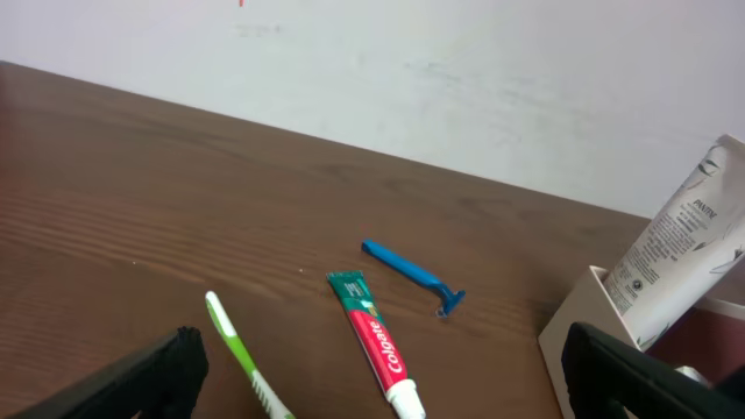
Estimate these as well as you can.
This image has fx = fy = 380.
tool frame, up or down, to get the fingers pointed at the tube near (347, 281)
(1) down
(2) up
(1) down
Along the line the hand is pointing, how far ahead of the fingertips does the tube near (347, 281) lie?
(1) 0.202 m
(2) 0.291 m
(1) 0.202 m
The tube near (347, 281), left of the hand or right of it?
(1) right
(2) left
(2) left
